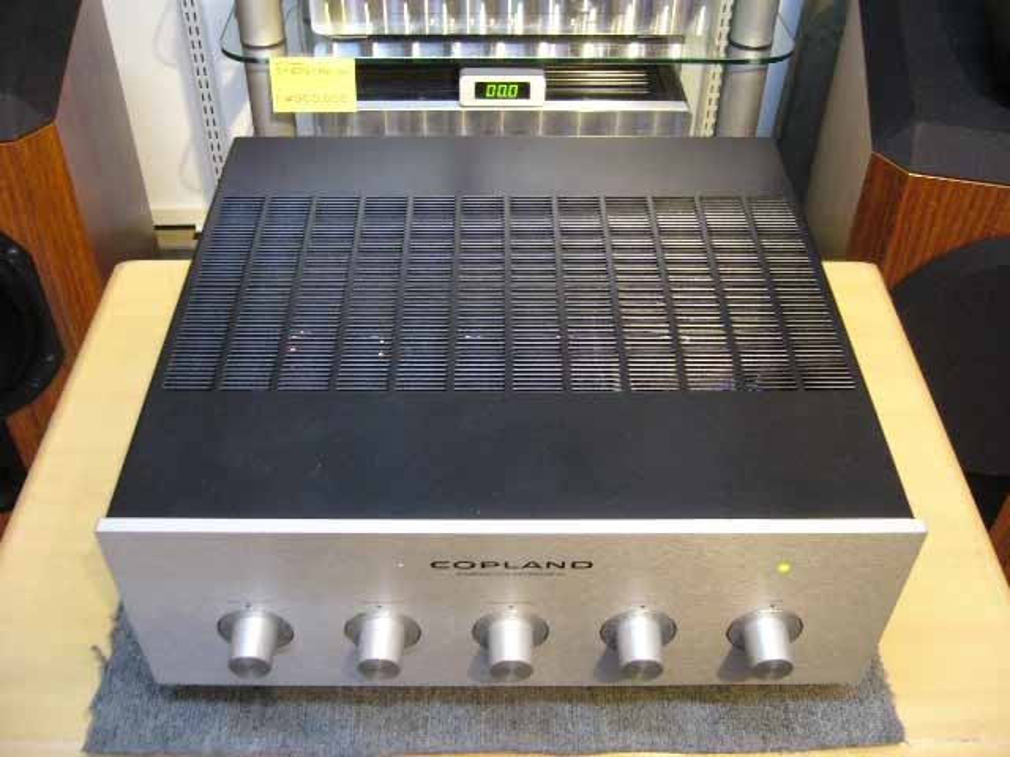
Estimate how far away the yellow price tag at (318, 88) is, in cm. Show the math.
Endpoints: (270, 85), (357, 85)
Real span ≈ 9.3 cm
Span in the image = 357 - 270 = 87 px
Focal length ≈ 1020 px
Distance = focal length × real span / span in the image = 1020 × 9.3 / 87 = 109.0 cm
